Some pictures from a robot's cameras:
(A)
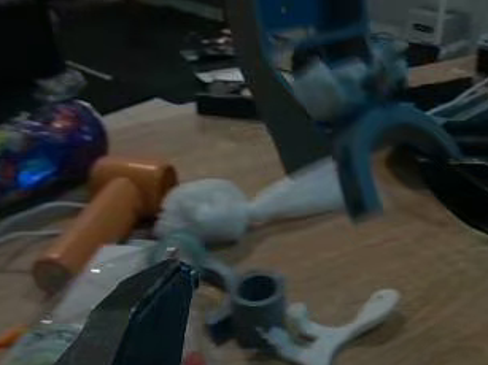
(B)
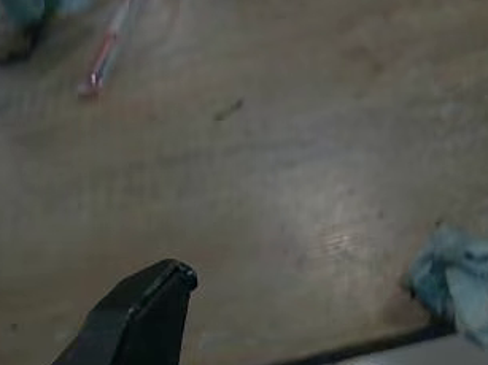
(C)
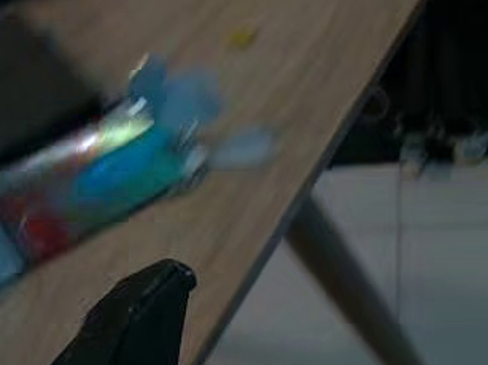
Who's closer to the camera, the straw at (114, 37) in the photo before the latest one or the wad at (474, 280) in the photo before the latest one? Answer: The wad
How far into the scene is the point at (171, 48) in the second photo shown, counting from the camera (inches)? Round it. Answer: Around 17in
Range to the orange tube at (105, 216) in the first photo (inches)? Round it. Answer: Around 17in
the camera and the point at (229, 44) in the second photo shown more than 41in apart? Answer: No
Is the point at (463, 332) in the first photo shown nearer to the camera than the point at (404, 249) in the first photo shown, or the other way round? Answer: The point at (463, 332) in the first photo shown
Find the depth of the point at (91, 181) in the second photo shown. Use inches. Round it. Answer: Around 14in
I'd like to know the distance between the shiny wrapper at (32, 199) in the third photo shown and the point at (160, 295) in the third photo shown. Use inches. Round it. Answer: Around 9in
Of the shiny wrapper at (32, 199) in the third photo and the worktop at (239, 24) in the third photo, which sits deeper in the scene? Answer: The worktop
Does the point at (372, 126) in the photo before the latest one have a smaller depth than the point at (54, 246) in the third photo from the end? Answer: Yes
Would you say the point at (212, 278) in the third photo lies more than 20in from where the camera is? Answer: No
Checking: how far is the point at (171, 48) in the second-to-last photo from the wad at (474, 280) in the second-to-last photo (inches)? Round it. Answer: Around 11in
